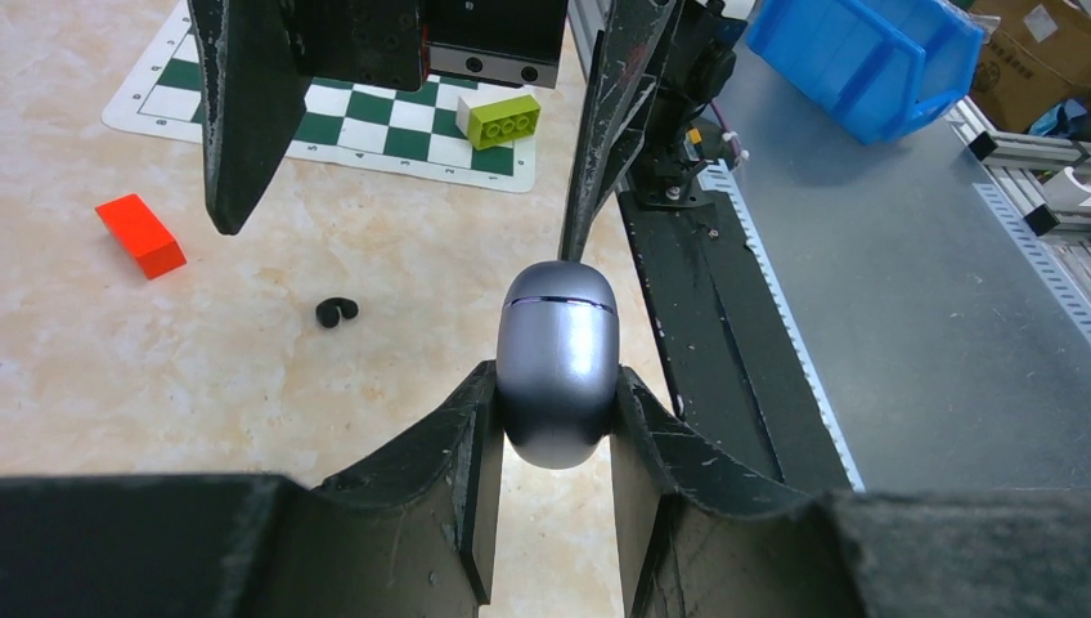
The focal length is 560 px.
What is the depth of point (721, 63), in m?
0.444
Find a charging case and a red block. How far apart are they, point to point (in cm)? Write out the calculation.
Charging case: at (557, 361), depth ≈ 11.2 cm
Red block: at (140, 234), depth ≈ 34.8 cm
Gap across the image ≈ 26.9 cm
Depth gap = 34.8 - 11.2 = 23.6 cm
Total distance = √(gap across the image² + depth gap²) = √(26.9² + 23.6²) = 35.8 cm
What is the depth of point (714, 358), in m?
0.435
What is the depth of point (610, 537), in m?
0.342
